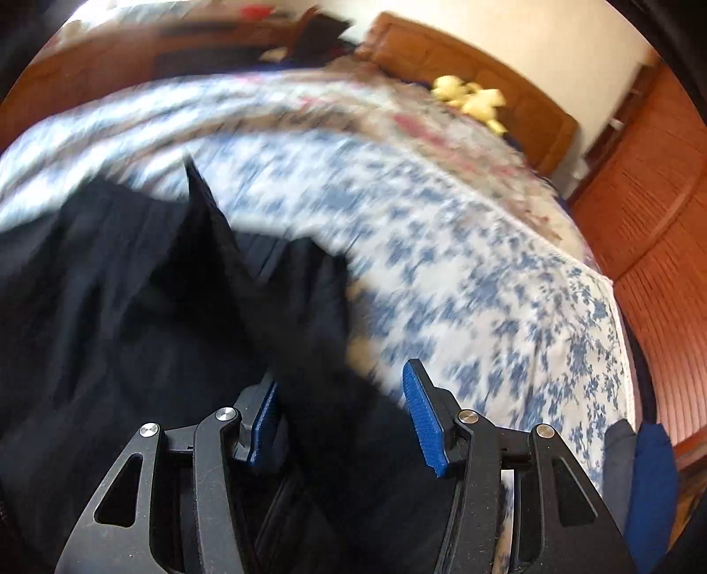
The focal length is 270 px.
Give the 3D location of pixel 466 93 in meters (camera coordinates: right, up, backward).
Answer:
(0.668, 1.102, -1.095)

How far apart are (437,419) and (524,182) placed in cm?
118.2

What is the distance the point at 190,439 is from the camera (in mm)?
63

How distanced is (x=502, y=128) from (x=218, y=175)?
57.94 inches

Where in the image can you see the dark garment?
[110,286]

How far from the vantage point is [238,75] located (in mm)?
630

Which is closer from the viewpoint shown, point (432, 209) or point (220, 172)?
point (220, 172)

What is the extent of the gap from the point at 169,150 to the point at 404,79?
1.578 meters

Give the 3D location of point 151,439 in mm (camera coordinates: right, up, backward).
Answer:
(-55, -42, -54)

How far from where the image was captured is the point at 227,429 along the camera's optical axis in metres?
0.066

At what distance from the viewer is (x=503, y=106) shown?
1134 mm

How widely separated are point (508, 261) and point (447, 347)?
259mm

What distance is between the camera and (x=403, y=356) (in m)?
0.223

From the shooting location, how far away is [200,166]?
0.951ft

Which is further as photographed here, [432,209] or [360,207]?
[432,209]

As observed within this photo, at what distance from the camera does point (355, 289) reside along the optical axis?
0.832ft

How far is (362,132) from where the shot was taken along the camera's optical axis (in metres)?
0.517

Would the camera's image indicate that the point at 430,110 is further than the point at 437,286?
Yes
